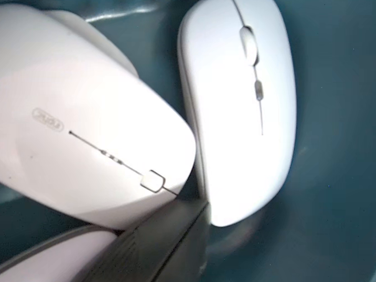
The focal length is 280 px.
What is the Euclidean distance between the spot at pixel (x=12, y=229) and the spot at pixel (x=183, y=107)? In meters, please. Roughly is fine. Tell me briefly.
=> Straight-line distance, the spot at pixel (x=12, y=229) to the spot at pixel (x=183, y=107): 0.10 m.
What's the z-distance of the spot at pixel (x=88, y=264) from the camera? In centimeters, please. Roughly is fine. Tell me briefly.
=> The spot at pixel (x=88, y=264) lies at roughly 10 cm from the camera.
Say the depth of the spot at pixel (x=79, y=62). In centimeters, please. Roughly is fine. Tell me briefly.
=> From the viewpoint of this photo, the spot at pixel (x=79, y=62) is 9 cm away.
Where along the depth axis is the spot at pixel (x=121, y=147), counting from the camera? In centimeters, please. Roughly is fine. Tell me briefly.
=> In this image, the depth of the spot at pixel (x=121, y=147) is roughly 10 cm.
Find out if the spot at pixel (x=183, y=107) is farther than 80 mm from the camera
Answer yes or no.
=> Yes.
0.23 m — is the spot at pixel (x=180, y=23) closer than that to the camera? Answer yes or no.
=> Yes.
